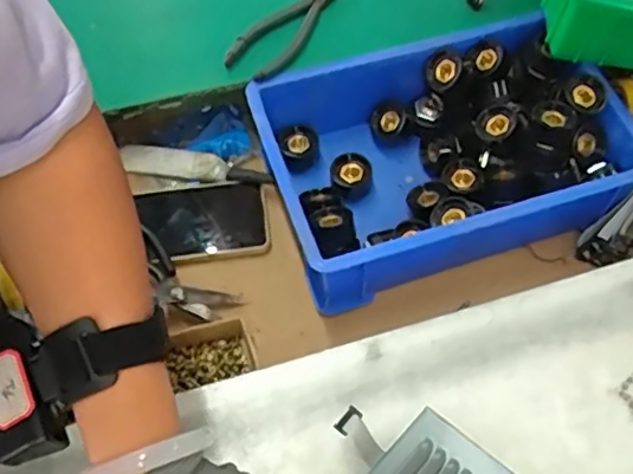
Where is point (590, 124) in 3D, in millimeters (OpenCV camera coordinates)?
(239, -98, 569)

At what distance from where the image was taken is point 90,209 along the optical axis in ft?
1.119

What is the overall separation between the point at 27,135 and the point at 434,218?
1.053 feet

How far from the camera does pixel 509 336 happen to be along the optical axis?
18.66 inches

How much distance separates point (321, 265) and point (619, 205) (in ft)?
0.864

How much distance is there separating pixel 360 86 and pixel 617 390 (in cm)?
33.4

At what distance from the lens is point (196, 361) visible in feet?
1.680

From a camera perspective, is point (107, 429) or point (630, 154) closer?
point (107, 429)

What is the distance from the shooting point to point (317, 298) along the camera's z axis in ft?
1.800

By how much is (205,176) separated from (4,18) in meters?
0.331

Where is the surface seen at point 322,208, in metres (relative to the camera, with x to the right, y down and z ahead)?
(0.005, -0.024, 0.562)

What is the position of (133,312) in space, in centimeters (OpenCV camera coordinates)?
(-9.2, 3.8, 34.7)

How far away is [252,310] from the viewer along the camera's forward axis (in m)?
0.559

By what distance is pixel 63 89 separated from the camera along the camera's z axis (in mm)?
328

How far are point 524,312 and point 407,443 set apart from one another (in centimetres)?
14.0

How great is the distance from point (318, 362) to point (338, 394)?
2.7cm

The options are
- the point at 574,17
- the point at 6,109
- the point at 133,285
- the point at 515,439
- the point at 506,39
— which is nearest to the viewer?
the point at 6,109

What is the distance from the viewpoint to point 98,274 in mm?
337

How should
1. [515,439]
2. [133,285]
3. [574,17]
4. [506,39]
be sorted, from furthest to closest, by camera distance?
[506,39]
[574,17]
[515,439]
[133,285]

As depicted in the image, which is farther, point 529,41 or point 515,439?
point 529,41

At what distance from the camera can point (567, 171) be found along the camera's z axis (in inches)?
21.64

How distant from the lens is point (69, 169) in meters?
0.338

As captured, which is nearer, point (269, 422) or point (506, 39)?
point (269, 422)
